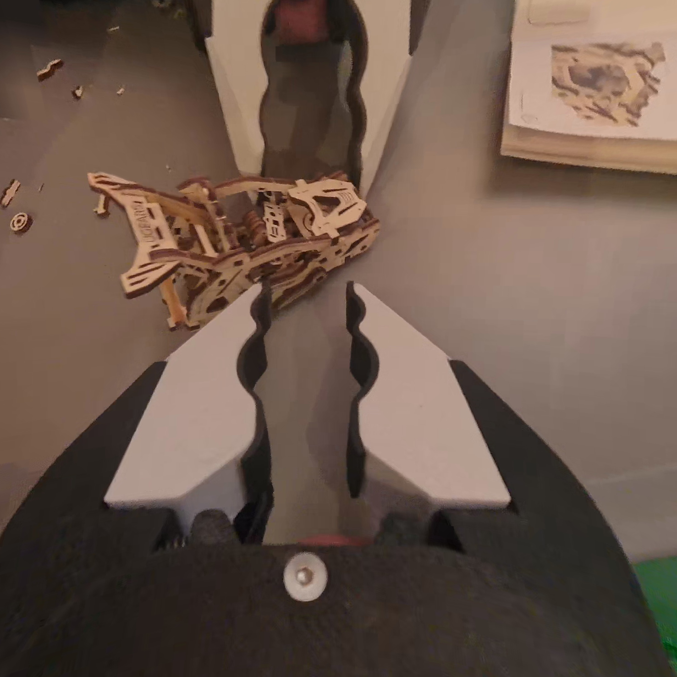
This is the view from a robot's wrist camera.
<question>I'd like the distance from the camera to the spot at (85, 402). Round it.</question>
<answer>7 inches</answer>
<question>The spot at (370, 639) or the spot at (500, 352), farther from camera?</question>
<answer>the spot at (500, 352)</answer>
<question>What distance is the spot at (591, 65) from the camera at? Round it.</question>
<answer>7 inches</answer>
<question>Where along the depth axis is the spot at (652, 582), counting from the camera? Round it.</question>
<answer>5 inches</answer>
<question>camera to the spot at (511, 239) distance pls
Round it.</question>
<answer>7 inches</answer>
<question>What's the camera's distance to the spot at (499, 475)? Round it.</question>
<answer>3 inches</answer>
